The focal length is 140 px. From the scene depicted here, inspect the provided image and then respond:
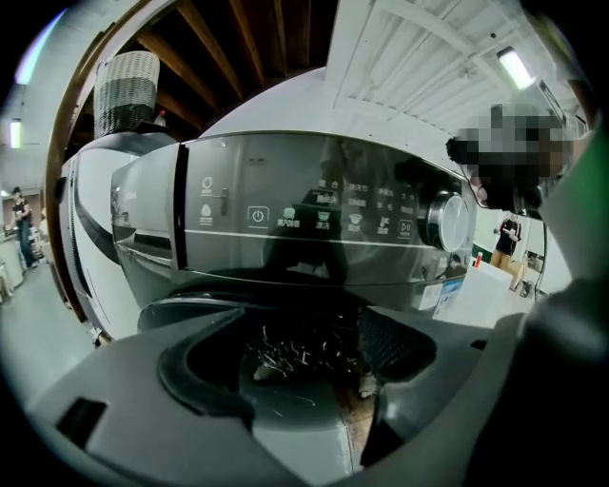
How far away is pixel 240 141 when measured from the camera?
0.105m

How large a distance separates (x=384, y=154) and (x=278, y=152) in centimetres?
9.8

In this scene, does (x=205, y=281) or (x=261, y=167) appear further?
(x=205, y=281)

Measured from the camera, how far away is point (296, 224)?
121 mm

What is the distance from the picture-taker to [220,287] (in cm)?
13.4

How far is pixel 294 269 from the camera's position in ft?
0.422

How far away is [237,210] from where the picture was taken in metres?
0.117

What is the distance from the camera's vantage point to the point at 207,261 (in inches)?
5.04

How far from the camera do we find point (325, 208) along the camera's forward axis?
0.118 meters

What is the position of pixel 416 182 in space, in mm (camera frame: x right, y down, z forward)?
(114, -61, 117)

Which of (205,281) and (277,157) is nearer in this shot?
(277,157)

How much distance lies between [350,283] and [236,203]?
0.128m

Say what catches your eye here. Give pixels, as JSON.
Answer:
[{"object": "round dial", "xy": [447, 220]}]

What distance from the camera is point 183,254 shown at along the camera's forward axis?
127mm

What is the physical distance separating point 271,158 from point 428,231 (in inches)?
6.64

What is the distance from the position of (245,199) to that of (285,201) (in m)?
0.035

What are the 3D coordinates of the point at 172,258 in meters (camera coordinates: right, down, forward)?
(-0.146, 0.018, 0.127)
